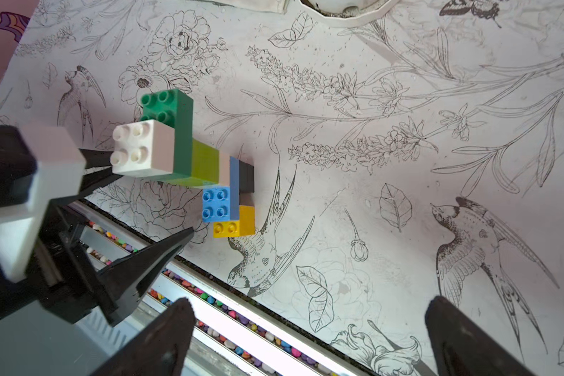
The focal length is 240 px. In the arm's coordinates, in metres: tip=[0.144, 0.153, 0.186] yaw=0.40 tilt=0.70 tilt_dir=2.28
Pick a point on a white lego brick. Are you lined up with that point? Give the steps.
White lego brick: at (144, 140)
Spot straight below the gripper: (351, 257)
Offset right in the image ≈ -0.124 m
Offset up in the image ≈ 0.083 m
Image right, in the arm's axes = (cos(yaw), sin(yaw)) = (cos(0.40), sin(0.40)) = (0.921, 0.389)
Image up, in the arm's axes = (-sin(yaw), cos(yaw)) = (-0.389, 0.921)
Move = offset right × image right + offset up × image up = -0.124 × (0.921, 0.389) + 0.083 × (-0.389, 0.921) = (-0.146, 0.028) m
Target = tip + move = (0.144, 0.153) + (-0.146, 0.028) = (-0.002, 0.181) m
Distance to move = √((-0.146)² + 0.028²) = 0.149 m
Lined up (within 0.02 m)? 0.149 ≥ 0.02, so no
